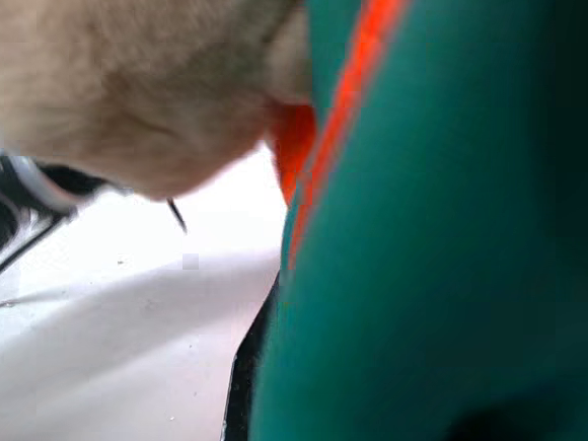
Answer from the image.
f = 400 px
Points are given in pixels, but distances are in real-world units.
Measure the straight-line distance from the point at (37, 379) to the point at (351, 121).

0.284 m

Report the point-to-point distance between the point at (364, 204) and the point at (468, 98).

0.016 m

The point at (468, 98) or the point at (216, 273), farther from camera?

The point at (216, 273)

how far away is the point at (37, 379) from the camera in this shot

0.247 m

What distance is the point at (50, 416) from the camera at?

0.225 m

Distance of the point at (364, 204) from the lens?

0.049 m

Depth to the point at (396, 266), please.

0.050 m

